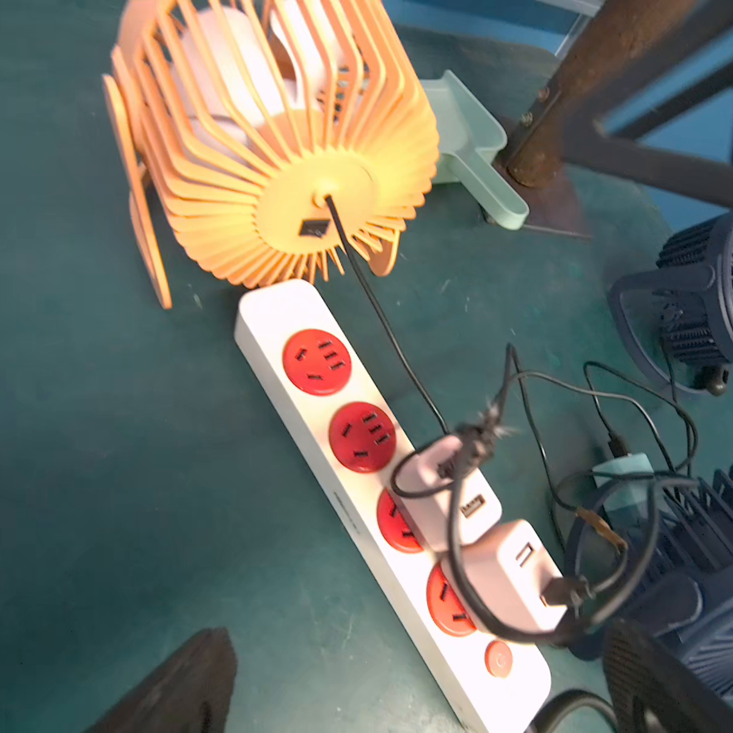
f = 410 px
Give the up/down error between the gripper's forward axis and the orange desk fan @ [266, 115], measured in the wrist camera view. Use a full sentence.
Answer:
From the hand camera's perspective, the orange desk fan @ [266, 115] is offset from the gripper centerline by 0.100 m up.
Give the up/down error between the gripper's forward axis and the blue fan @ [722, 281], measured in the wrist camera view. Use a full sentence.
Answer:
From the hand camera's perspective, the blue fan @ [722, 281] is offset from the gripper centerline by 0.008 m up.
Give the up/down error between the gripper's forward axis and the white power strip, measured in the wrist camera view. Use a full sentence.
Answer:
From the hand camera's perspective, the white power strip is offset from the gripper centerline by 0.117 m down.
